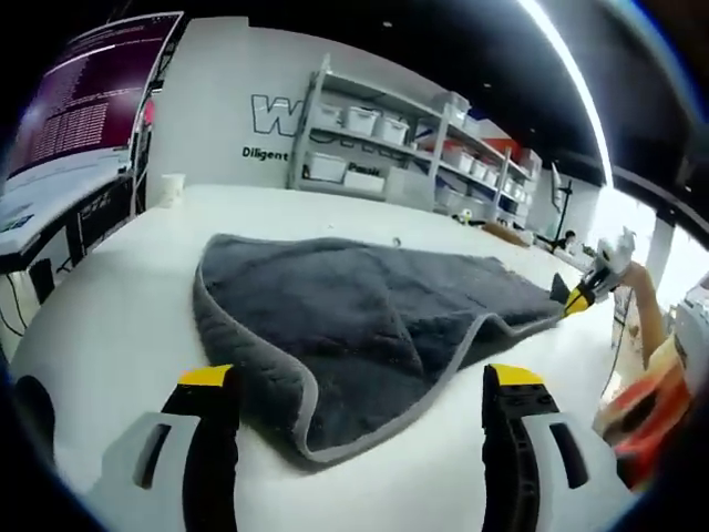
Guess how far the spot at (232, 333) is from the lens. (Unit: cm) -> Approx. 16cm
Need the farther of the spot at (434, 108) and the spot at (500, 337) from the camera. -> The spot at (434, 108)
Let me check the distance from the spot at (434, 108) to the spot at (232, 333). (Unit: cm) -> Approx. 342cm
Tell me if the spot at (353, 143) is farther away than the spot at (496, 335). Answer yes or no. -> Yes
